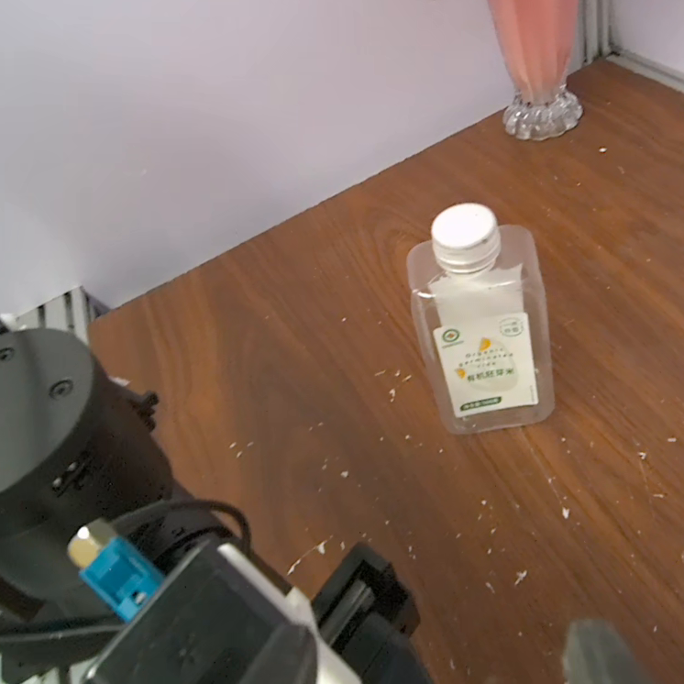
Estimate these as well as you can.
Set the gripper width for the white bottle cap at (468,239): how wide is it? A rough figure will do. About 4 centimeters across.
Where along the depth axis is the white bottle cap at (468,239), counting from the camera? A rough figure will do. About 36 centimeters from the camera.
